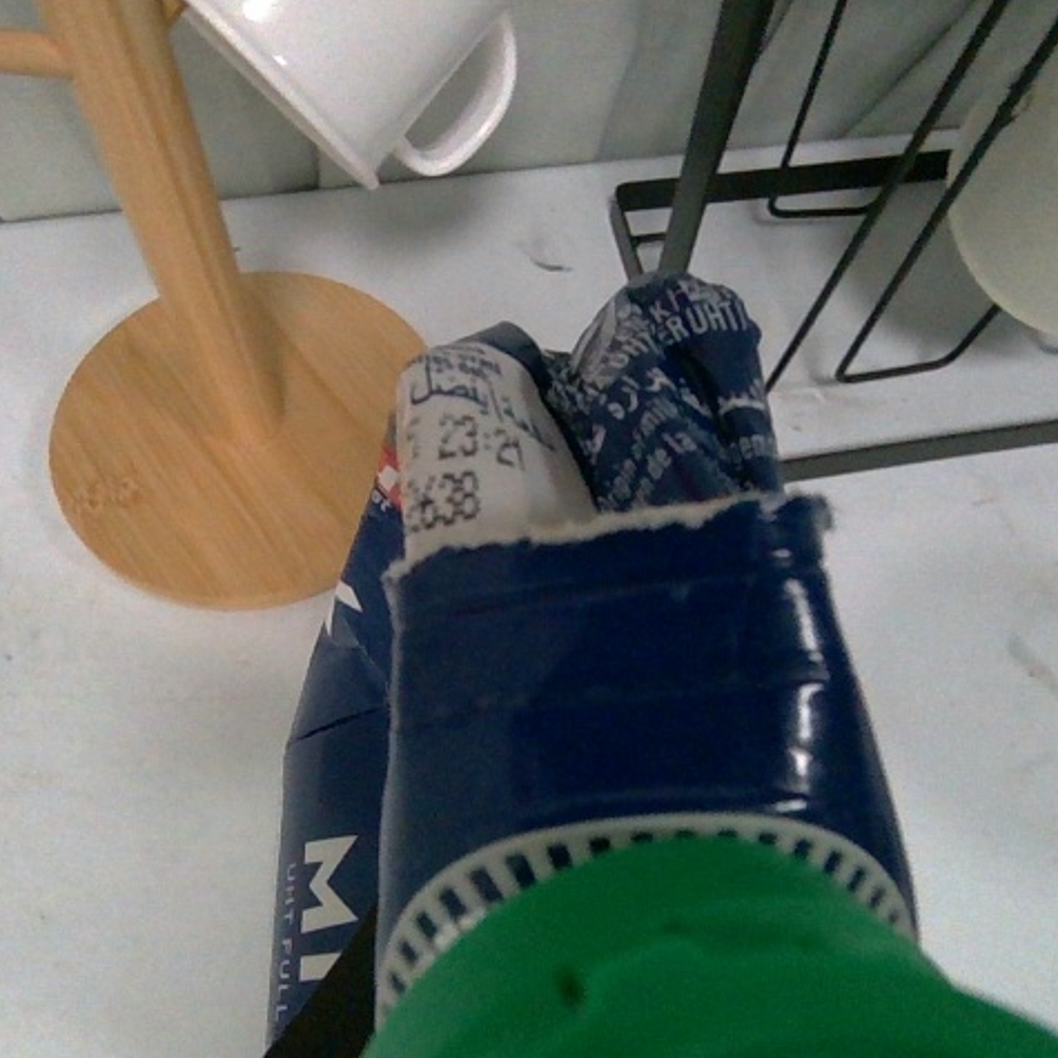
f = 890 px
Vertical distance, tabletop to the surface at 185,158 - 117 mm
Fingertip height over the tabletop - 147 mm
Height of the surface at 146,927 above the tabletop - 0 mm
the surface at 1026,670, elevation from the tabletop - 0 mm
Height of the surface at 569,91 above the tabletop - 42 mm
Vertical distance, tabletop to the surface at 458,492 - 199 mm
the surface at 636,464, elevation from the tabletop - 195 mm
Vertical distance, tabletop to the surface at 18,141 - 46 mm
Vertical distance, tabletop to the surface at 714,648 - 200 mm
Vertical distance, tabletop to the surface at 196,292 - 82 mm
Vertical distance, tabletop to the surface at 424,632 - 197 mm
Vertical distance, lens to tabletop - 247 mm
